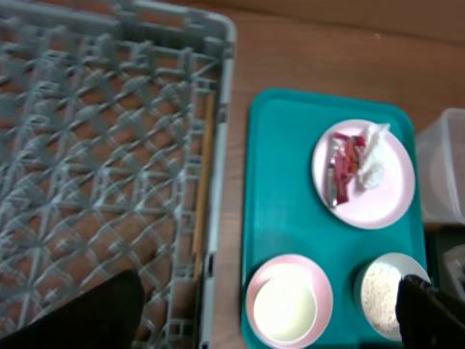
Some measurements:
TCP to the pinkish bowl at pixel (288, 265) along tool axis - 0.264 m.
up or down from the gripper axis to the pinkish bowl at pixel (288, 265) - Down.
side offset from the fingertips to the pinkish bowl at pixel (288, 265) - 0.023 m right.
